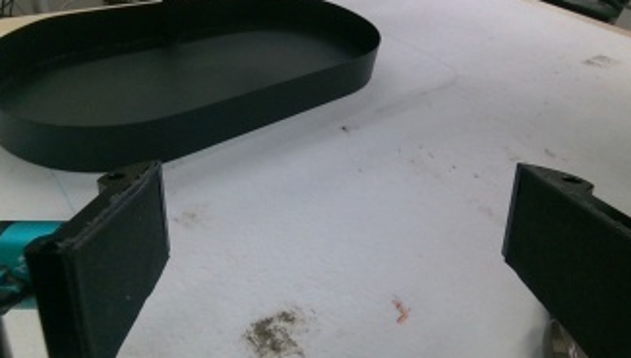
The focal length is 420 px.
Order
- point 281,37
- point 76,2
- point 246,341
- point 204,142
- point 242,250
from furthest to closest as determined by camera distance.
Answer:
point 76,2, point 281,37, point 204,142, point 242,250, point 246,341

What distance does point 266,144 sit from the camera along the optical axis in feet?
0.858

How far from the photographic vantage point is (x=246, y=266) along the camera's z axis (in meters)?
0.190

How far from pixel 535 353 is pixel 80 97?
0.290 metres

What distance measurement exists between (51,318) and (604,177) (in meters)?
0.328

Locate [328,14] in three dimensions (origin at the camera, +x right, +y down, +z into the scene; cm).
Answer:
(1.2, -15.6, 39.4)

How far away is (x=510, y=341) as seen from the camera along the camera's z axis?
7.19 inches

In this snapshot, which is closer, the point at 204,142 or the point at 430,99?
the point at 204,142

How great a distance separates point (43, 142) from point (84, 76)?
101mm

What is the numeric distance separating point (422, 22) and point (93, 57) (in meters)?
0.353

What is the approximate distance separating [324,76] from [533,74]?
239 mm

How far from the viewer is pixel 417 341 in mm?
176

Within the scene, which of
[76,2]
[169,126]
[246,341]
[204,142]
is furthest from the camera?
[76,2]

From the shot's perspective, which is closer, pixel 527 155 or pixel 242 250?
pixel 242 250

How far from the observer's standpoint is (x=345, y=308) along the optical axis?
18.2cm

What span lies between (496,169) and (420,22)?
0.270 meters

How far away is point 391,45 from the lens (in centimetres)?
41.6

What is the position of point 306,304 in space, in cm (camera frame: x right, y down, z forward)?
(-0.4, 5.3, 18.0)

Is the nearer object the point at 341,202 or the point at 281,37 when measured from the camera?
the point at 341,202

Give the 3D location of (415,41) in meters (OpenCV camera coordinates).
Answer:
(0.102, -0.142, 0.434)

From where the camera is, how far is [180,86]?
29.8 centimetres

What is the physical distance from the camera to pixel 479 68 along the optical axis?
40.4 cm

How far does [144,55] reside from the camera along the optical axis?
12.74 inches
